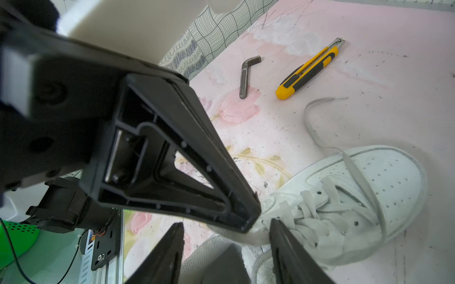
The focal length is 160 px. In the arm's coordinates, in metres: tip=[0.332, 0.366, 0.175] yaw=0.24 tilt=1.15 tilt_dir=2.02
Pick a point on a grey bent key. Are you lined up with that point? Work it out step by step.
Grey bent key: pixel (246, 78)
Going straight down, the gripper lands at: (226, 229)
Gap right in the picture: about -0.009 m (measured in the arm's xy plane; from this camera angle, the point appears right of the landing spot)
Gap up in the picture: about 0.331 m
Picture right, in the arm's axes = (cos(yaw), sin(yaw)) = (cos(0.24), sin(0.24)) = (0.971, 0.238)
Picture up, in the arm's axes = (-sin(yaw), cos(yaw)) = (-0.238, 0.971)
Move = gap right * picture right + gap up * picture up = -0.009 * (0.971, 0.238) + 0.331 * (-0.238, 0.971) = (-0.088, 0.319) m
Target = tip + move = (0.332, 0.366) + (-0.088, 0.319) = (0.244, 0.685) m
Length of the move = sqrt((-0.088)^2 + 0.319^2) = 0.331 m
Lined up (within 0.02 m)? 0.331 >= 0.02, so no
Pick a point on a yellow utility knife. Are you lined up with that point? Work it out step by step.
Yellow utility knife: pixel (307, 69)
Going straight down, the gripper lands at: (226, 229)
Gap right in the picture: about 0.113 m
Gap up in the picture: about 0.266 m
Picture right, in the arm's axes = (cos(yaw), sin(yaw)) = (cos(0.24), sin(0.24)) = (0.971, 0.238)
Picture up, in the arm's axes = (-sin(yaw), cos(yaw)) = (-0.238, 0.971)
Move = gap right * picture right + gap up * picture up = 0.113 * (0.971, 0.238) + 0.266 * (-0.238, 0.971) = (0.046, 0.285) m
Target = tip + move = (0.332, 0.366) + (0.046, 0.285) = (0.378, 0.651) m
Length of the move = sqrt(0.046^2 + 0.285^2) = 0.289 m
Lined up (within 0.02 m)? 0.289 >= 0.02, so no
